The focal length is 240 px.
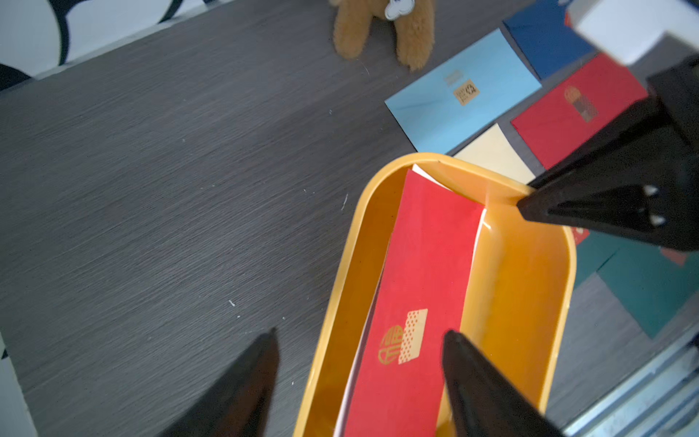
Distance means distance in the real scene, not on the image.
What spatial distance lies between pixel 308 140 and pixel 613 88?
479 mm

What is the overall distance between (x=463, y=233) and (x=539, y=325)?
78mm

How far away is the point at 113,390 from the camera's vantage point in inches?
11.31

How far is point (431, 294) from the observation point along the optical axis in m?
0.182

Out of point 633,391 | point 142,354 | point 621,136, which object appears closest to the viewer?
point 621,136

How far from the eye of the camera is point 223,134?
33.7 centimetres

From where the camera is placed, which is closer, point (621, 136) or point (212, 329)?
point (621, 136)

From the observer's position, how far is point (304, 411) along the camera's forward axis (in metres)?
0.135

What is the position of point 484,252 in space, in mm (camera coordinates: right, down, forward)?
(112, 33, 211)

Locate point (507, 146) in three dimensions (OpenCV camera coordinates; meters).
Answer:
(0.223, -0.089, 0.357)

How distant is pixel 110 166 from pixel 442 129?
45.7cm

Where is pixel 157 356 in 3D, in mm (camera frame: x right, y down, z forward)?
(-238, 164, 295)

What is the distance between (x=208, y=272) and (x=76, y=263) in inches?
6.36

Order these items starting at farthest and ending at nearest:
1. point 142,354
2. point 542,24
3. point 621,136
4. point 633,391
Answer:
point 542,24 > point 633,391 > point 142,354 > point 621,136

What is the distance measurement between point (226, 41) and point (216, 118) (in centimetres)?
11.4

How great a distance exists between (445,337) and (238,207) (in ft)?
0.987

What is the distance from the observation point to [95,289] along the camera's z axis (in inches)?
11.87

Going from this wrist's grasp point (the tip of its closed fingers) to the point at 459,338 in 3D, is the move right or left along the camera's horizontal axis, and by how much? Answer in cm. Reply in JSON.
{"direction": "right", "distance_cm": 3.9}

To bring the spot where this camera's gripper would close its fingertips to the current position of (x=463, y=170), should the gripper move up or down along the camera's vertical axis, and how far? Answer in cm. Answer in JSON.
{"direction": "up", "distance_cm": 7.5}

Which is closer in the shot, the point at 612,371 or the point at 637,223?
the point at 637,223

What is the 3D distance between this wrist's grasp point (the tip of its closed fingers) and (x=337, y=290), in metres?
0.048

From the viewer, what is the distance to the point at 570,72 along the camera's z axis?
380mm

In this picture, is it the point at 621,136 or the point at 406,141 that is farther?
the point at 406,141

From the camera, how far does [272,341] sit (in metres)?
0.095

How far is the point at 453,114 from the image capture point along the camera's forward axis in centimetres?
35.9

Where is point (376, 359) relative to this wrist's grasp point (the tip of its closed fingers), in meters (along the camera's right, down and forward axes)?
(0.014, 0.038, 0.060)

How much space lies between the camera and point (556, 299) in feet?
0.560
